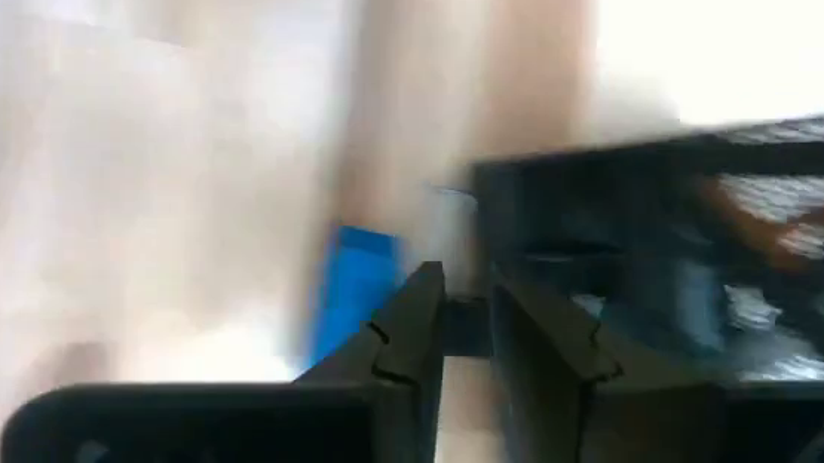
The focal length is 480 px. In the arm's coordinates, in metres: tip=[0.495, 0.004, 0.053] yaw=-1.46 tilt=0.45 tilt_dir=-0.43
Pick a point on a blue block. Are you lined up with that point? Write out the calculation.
Blue block: pixel (348, 290)
Spot straight below the gripper: (418, 257)
Offset right in the image ≈ -0.024 m
Offset up in the image ≈ -0.009 m
Image right, in the arm's axes = (cos(yaw), sin(yaw)) = (cos(-1.46), sin(-1.46)) = (0.111, -0.994)
Image up, in the arm's axes = (-sin(yaw), cos(yaw)) = (0.994, 0.111)
Move = offset right × image right + offset up × image up = -0.024 × (0.111, -0.994) + (-0.009) × (0.994, 0.111) = (-0.012, 0.023) m
New position = tip + move = (0.495, 0.004) + (-0.012, 0.023) = (0.483, 0.027) m
Distance to move = √((-0.012)² + 0.023²) = 0.026 m
Lined up (within 0.02 m)? 0.026 ≥ 0.02, so no
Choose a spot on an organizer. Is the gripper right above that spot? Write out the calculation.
Organizer: pixel (716, 247)
Spot straight below the gripper: (418, 257)
Offset right in the image ≈ 0.089 m
Offset up in the image ≈ 0.004 m
Image right, in the arm's axes = (cos(yaw), sin(yaw)) = (cos(-1.46), sin(-1.46)) = (0.111, -0.994)
Image up, in the arm's axes = (-sin(yaw), cos(yaw)) = (0.994, 0.111)
Move = offset right × image right + offset up × image up = 0.089 × (0.111, -0.994) + 0.004 × (0.994, 0.111) = (0.014, -0.088) m
New position = tip + move = (0.495, 0.004) + (0.014, -0.088) = (0.509, -0.084) m
Distance to move = √(0.014² + (-0.088)²) = 0.089 m
Lined up (within 0.02 m)? 0.089 ≥ 0.02, so no
